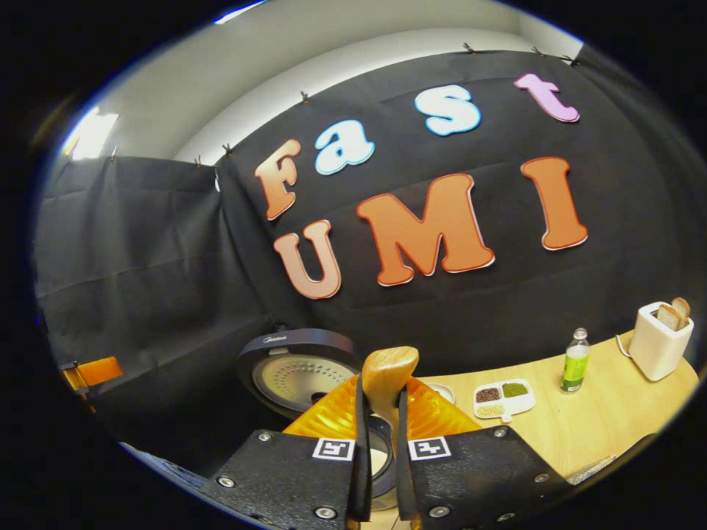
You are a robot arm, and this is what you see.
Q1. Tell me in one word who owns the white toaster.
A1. Unknown

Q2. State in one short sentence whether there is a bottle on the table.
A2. Yes, there is a bottle on the table.

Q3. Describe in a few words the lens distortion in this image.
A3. Strong fisheye distortion, dark corners

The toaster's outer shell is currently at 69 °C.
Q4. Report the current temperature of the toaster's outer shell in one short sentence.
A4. The toaster's outer shell is at 69 °C.

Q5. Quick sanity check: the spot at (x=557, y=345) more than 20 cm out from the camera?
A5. Yes

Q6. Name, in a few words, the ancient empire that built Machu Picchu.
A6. The Inca Empire

